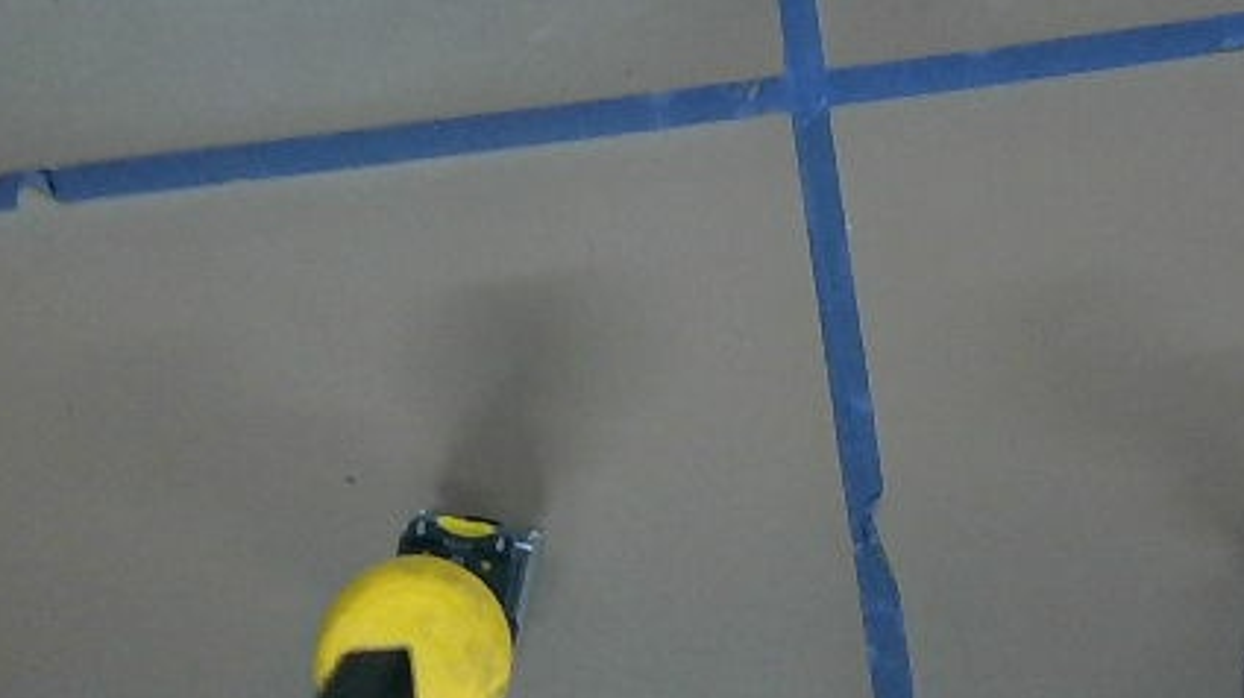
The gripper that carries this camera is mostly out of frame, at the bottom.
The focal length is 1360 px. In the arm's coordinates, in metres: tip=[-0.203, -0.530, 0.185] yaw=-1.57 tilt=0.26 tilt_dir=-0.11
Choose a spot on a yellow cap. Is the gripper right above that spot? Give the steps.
Yellow cap: pixel (426, 605)
Where the gripper would land: (753, 520)
Offset right in the picture ~ -0.069 m
Offset up in the picture ~ -0.009 m
Picture right, in the arm's axes = (cos(yaw), sin(yaw)) = (cos(-1.57), sin(-1.57)) = (0.001, -1.000)
Picture up, in the arm's axes = (-sin(yaw), cos(yaw)) = (1.000, 0.001)
Move = offset right * picture right + offset up * picture up = -0.069 * (0.001, -1.000) + (-0.009) * (1.000, 0.001) = (-0.009, 0.069) m
New position = tip + move = (-0.203, -0.530) + (-0.009, 0.069) = (-0.212, -0.461) m
Length of the move = sqrt((-0.009)**2 + 0.069**2) = 0.070 m
Lined up (within 0.02 m)? 0.070 >= 0.02, so no
